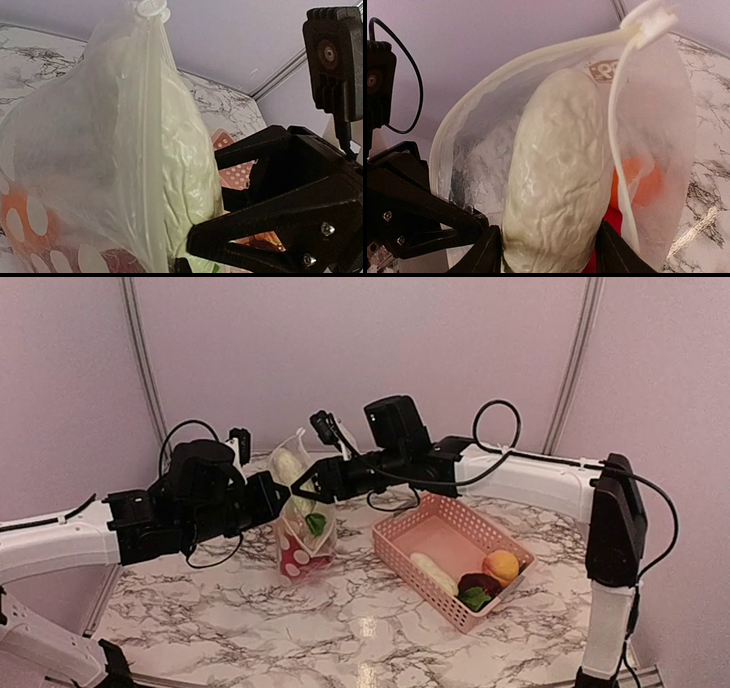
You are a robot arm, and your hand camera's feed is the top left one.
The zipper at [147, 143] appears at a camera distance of 9 cm.
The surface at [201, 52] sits 66 cm from the camera.
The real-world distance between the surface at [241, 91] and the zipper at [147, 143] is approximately 83 cm.
